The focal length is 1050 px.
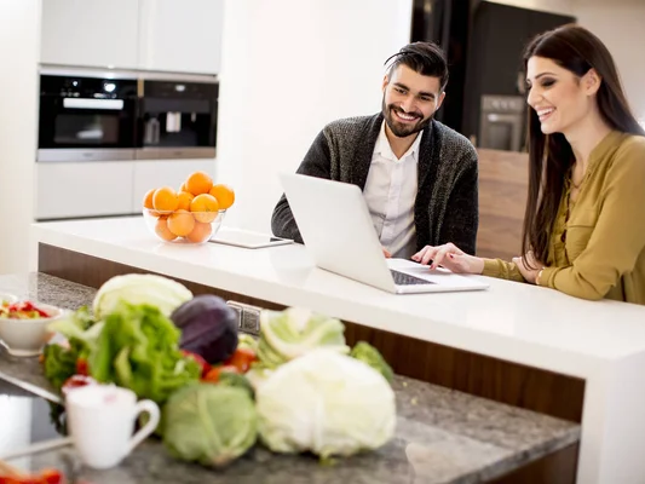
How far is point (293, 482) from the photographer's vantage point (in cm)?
148

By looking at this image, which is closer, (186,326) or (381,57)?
(186,326)

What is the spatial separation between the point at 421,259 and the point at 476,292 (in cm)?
30

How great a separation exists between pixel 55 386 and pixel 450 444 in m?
0.70

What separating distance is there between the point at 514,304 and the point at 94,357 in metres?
1.00

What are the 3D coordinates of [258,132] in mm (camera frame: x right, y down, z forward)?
(-385, -658, 6278)

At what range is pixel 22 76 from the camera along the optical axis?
4991mm

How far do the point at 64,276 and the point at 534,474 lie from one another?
1577mm

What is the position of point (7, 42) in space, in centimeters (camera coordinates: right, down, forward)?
(-153, -97, 507)

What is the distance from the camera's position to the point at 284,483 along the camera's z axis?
1.47 meters

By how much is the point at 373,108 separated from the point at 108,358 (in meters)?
4.49

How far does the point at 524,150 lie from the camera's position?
6.53m

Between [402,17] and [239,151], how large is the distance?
1.27m

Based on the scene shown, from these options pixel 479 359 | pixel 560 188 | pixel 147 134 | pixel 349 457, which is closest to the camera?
pixel 349 457

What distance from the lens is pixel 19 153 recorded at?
5089 millimetres

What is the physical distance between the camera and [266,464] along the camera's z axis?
1542 mm

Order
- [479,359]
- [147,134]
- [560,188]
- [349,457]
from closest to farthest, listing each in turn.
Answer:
[349,457], [479,359], [560,188], [147,134]

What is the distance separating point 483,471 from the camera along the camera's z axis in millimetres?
1596

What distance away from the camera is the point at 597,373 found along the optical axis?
1832mm

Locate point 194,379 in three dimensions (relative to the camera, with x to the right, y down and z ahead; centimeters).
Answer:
(-20, 21, 163)

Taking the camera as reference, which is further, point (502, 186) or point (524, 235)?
point (502, 186)

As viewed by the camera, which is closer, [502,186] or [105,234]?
[105,234]

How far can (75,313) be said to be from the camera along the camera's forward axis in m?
1.92
